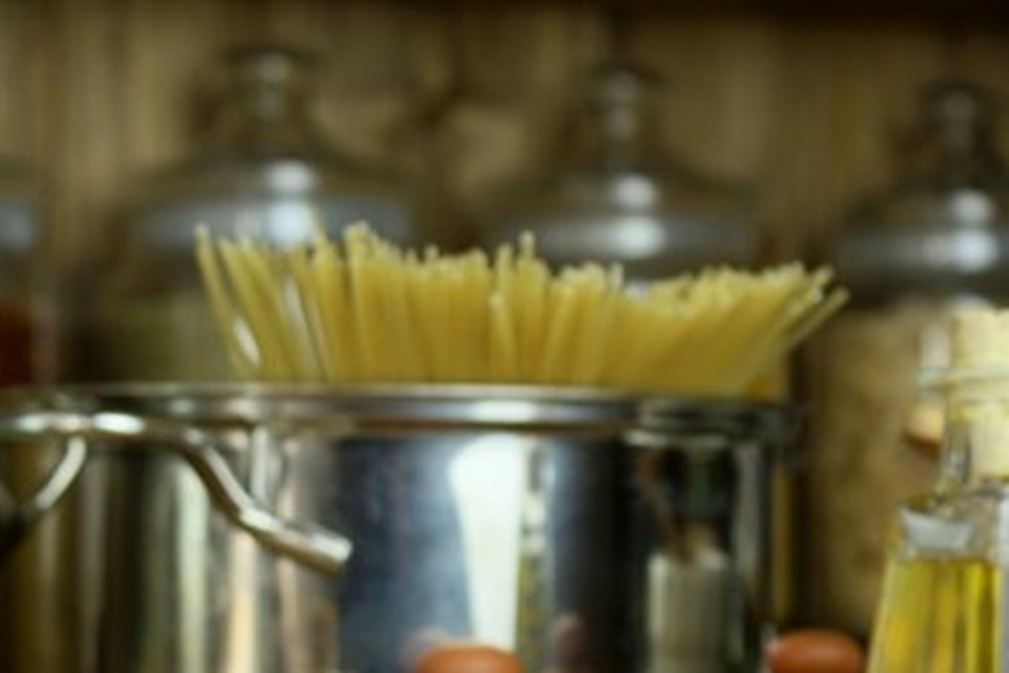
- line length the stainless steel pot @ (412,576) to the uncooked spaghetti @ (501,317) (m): 0.07
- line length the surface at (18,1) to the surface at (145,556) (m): 0.32
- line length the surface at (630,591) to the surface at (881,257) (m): 0.27
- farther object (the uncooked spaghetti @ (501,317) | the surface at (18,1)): surface at (18,1)
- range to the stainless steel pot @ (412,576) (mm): 1145
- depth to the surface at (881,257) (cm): 140
